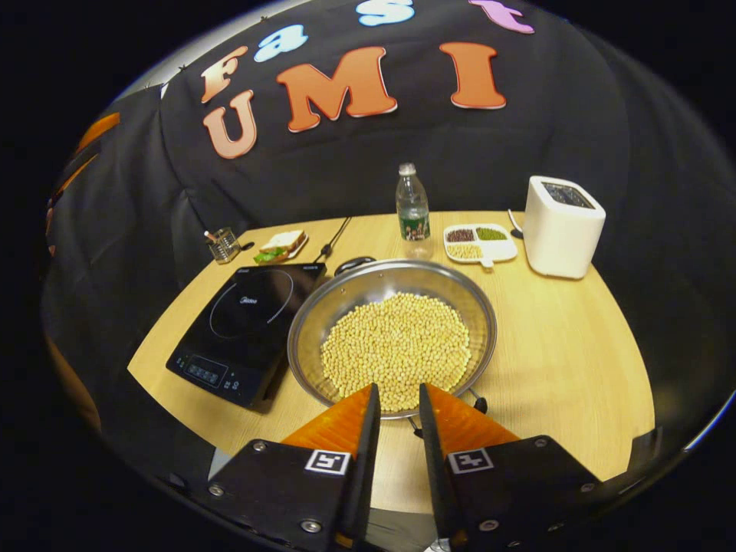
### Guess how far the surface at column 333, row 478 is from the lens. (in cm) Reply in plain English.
4.9 cm from the camera.

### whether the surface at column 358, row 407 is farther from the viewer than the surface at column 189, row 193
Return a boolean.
False

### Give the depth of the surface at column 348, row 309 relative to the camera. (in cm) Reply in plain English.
Depth: 37.5 cm.

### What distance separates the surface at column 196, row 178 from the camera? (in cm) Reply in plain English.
I'd say 85.1 cm.

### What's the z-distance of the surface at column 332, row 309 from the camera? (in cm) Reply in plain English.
Roughly 36.4 cm.

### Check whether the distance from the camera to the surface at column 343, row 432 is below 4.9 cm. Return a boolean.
False

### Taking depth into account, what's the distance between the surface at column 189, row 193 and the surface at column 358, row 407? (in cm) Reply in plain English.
About 126.8 cm apart.

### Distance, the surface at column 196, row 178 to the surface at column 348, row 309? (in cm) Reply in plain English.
approx 104.6 cm

